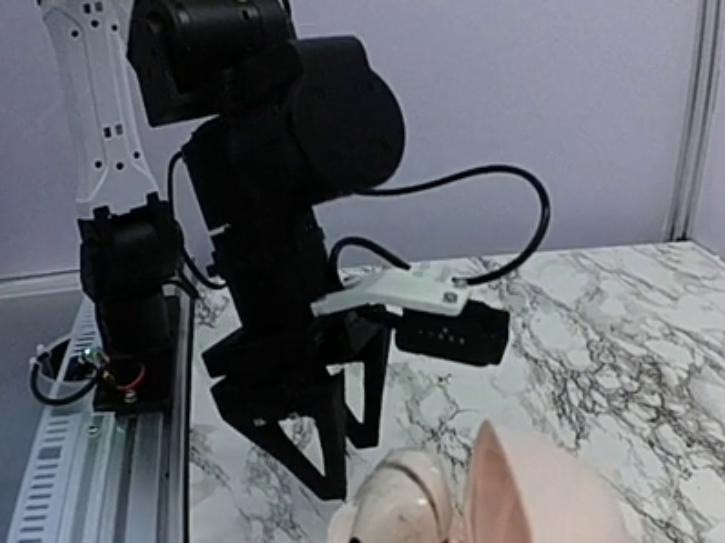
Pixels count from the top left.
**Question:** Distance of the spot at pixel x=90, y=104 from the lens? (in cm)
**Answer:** 45.9 cm

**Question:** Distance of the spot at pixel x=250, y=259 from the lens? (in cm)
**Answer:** 30.6 cm

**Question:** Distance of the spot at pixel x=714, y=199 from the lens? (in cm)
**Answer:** 83.8 cm

